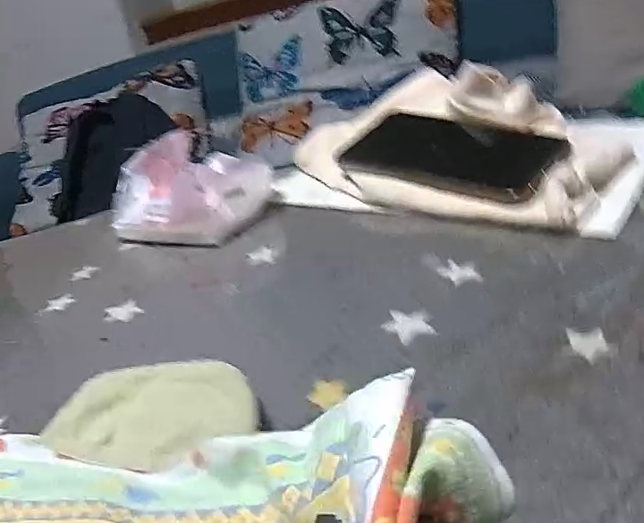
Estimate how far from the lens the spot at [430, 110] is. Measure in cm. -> Approximately 52.3 centimeters.
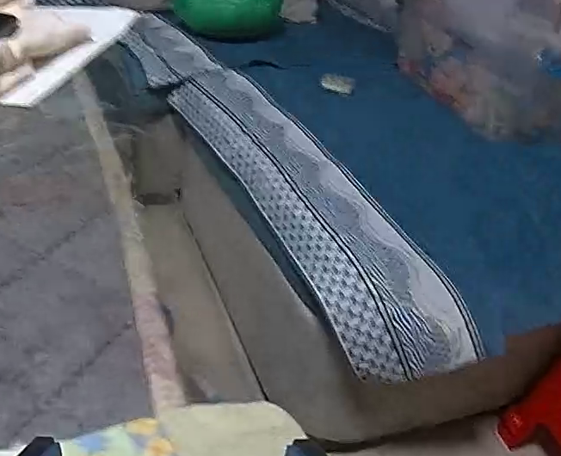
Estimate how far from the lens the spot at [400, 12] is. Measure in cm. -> Approximately 141.7 centimeters.
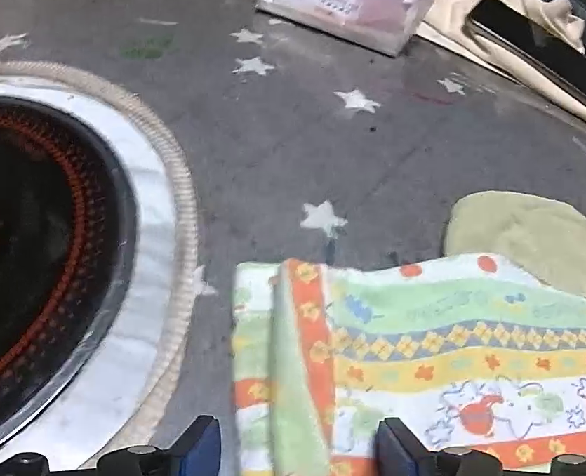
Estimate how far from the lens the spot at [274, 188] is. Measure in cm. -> Approximately 25.5 centimeters.
